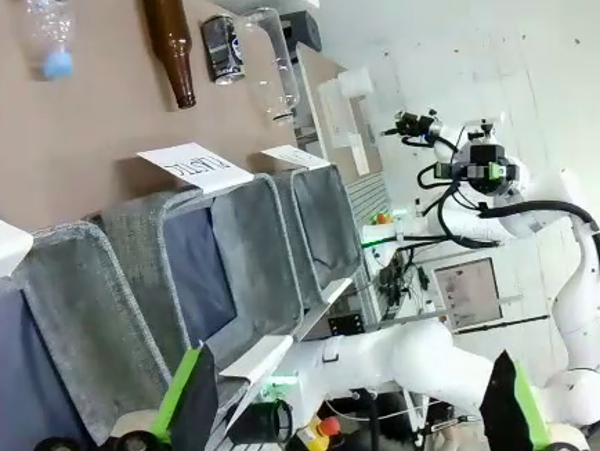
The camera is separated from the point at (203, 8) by 0.82 metres.
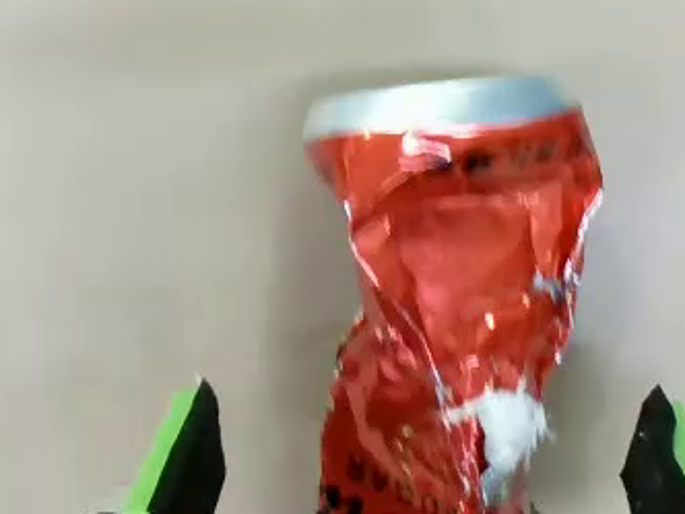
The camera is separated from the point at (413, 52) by 0.16 metres.
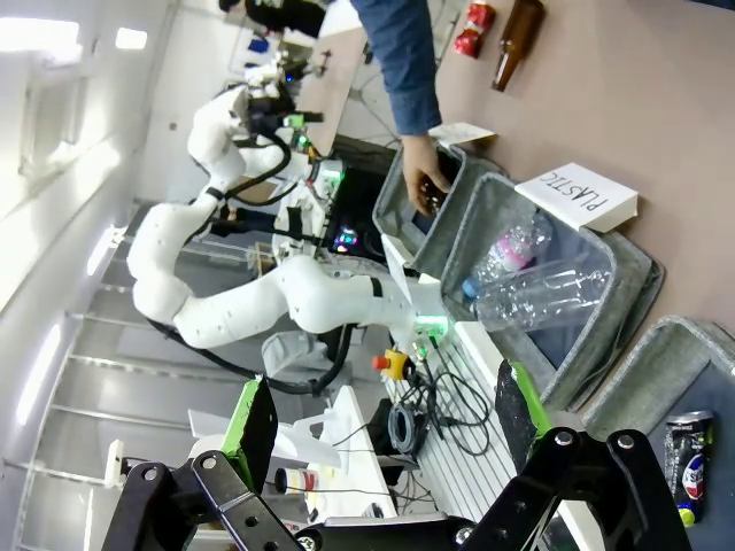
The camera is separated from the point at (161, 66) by 4.33 metres.
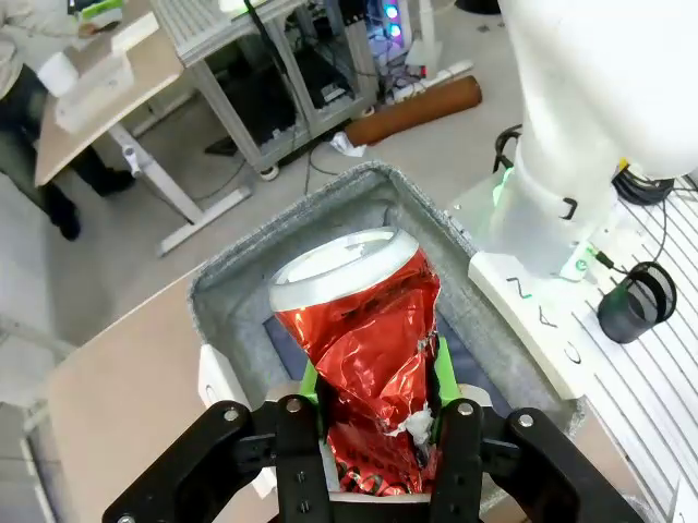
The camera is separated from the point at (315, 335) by 0.11 metres.
